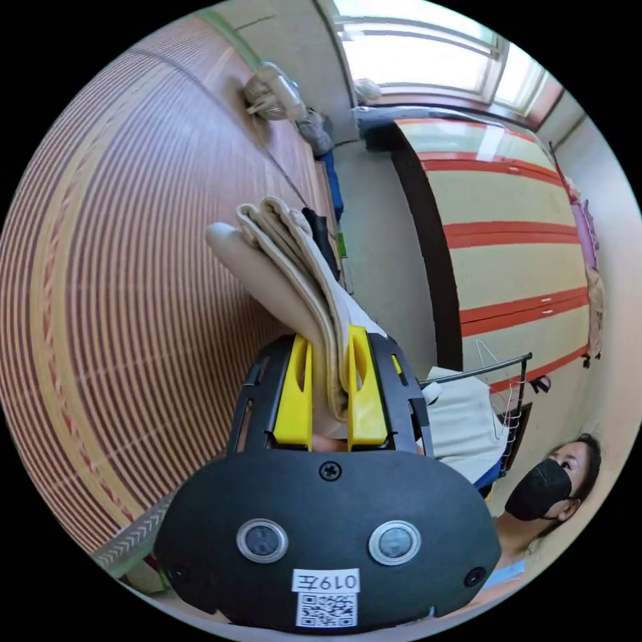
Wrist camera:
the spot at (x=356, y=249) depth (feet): 5.9
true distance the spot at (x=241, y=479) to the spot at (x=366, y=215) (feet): 6.9
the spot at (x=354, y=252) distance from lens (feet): 5.9
